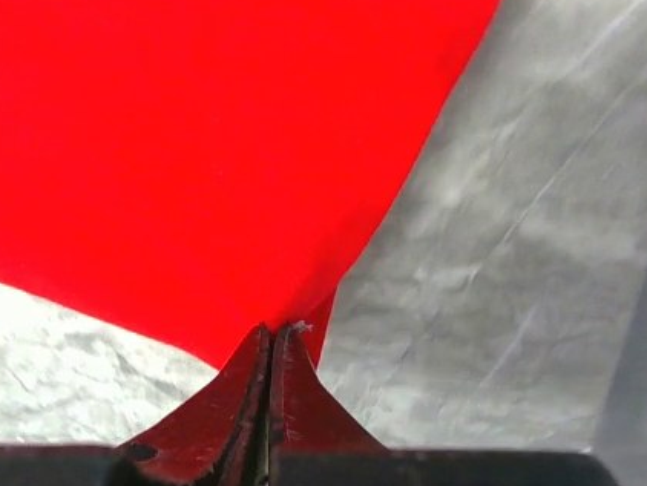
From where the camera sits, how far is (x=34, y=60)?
0.142 metres

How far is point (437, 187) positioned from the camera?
0.521 feet

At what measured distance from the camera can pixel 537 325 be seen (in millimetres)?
173

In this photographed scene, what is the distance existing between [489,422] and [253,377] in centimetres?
10.5

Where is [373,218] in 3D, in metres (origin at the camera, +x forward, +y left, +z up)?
(0.160, -0.013, 0.006)

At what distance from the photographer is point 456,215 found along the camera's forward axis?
16.2 cm

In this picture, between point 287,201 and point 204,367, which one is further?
point 204,367

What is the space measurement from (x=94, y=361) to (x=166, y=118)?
78 mm

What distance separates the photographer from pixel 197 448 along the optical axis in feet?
0.248

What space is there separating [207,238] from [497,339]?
0.087 m

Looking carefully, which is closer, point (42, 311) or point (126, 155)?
point (126, 155)

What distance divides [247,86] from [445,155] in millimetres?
53

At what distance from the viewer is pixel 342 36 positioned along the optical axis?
0.140 meters

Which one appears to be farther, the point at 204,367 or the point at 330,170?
the point at 204,367

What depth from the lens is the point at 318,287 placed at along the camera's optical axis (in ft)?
0.538

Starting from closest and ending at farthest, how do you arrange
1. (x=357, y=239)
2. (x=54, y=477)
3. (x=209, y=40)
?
(x=54, y=477)
(x=209, y=40)
(x=357, y=239)

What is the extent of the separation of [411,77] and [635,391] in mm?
116

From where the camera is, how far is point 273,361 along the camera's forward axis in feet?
0.390

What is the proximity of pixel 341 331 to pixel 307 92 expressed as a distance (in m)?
0.069

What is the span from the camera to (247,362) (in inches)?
4.60

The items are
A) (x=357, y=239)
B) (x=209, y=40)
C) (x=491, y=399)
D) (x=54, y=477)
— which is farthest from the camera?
(x=491, y=399)

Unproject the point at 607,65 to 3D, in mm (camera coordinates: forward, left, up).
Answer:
(149, -68, 43)

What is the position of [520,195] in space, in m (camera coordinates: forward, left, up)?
(0.160, -0.051, 0.012)
